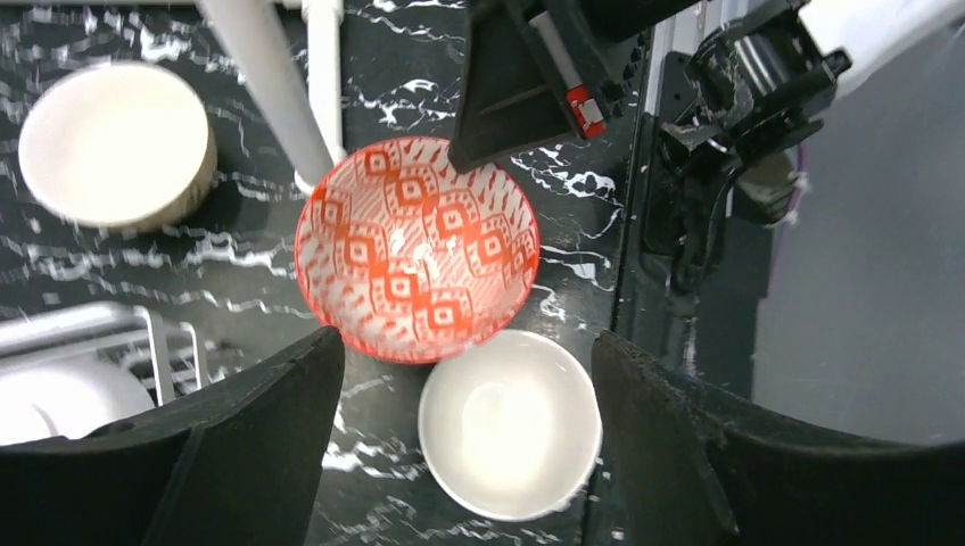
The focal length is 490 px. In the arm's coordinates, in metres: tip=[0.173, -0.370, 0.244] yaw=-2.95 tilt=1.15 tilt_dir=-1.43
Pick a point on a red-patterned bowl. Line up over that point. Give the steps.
Red-patterned bowl: pixel (417, 233)
Where the gripper would land: (440, 375)
Error right in the image: about -0.018 m
Error up in the image: about 0.078 m
Image right, in the arm's axes = (cos(yaw), sin(yaw)) = (cos(-2.95), sin(-2.95)) = (-0.982, -0.190)
Image up, in the arm's axes = (-sin(yaw), cos(yaw)) = (0.190, -0.982)
Move = error right * image right + error up * image up = -0.018 * (-0.982, -0.190) + 0.078 * (0.190, -0.982) = (0.032, -0.073) m
Goal = tip + move = (0.173, -0.370) + (0.032, -0.073) = (0.205, -0.443) m
Distance to move = sqrt(0.032^2 + (-0.073)^2) = 0.080 m
Already lined up (within 0.02 m)? 0.080 >= 0.02, so no
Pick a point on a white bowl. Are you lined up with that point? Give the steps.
White bowl: pixel (118, 154)
Where the gripper would land: (440, 375)
Error right in the image: about -0.232 m
Error up in the image: about 0.153 m
Image right, in the arm's axes = (cos(yaw), sin(yaw)) = (cos(-2.95), sin(-2.95)) = (-0.982, -0.190)
Image up, in the arm's axes = (-sin(yaw), cos(yaw)) = (0.190, -0.982)
Move = error right * image right + error up * image up = -0.232 * (-0.982, -0.190) + 0.153 * (0.190, -0.982) = (0.257, -0.106) m
Goal = tip + move = (0.173, -0.370) + (0.257, -0.106) = (0.430, -0.476) m
Distance to move = sqrt(0.257^2 + (-0.106)^2) = 0.278 m
Lined up (within 0.02 m)? 0.278 >= 0.02, so no
